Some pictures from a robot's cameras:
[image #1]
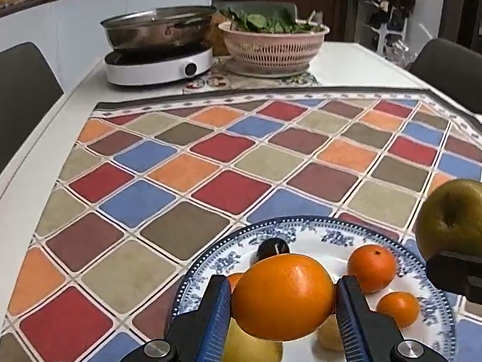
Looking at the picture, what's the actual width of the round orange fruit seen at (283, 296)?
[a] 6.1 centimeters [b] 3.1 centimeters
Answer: b
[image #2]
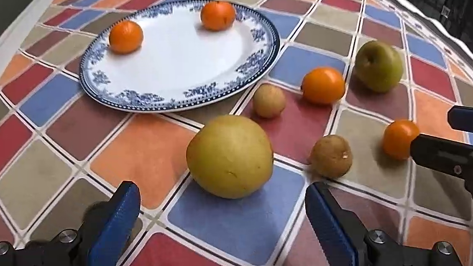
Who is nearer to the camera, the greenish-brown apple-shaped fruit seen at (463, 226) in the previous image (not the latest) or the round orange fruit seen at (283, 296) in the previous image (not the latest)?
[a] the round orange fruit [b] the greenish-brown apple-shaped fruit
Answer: a
